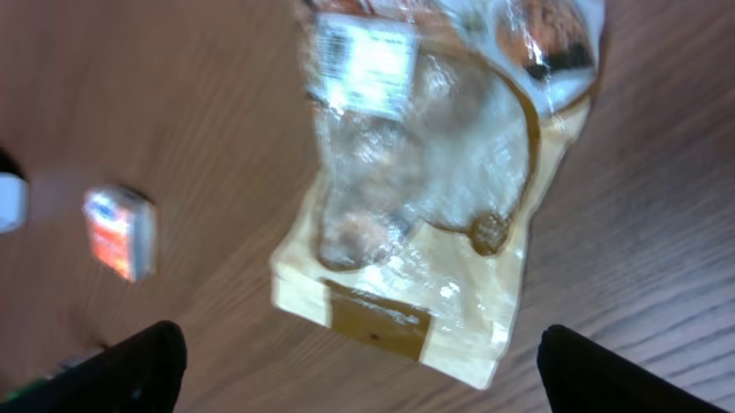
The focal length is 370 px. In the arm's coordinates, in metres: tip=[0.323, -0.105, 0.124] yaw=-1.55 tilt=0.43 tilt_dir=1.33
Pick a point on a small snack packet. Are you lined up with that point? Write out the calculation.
Small snack packet: pixel (118, 211)
Spot straight below the gripper: (454, 211)
Error right in the image ≈ -0.277 m
Error up in the image ≈ -0.040 m
Image right, in the arm's axes = (cos(yaw), sin(yaw)) = (cos(-1.55), sin(-1.55)) = (0.021, -1.000)
Image up, in the arm's axes = (-sin(yaw), cos(yaw)) = (1.000, 0.021)
Move = error right × image right + error up × image up = -0.277 × (0.021, -1.000) + (-0.040) × (1.000, 0.021) = (-0.046, 0.276) m
Target = tip + move = (0.323, -0.105) + (-0.046, 0.276) = (0.277, 0.171) m
Length of the move = √((-0.046)² + 0.276²) = 0.280 m
Lined up (within 0.02 m)? 0.280 ≥ 0.02, so no
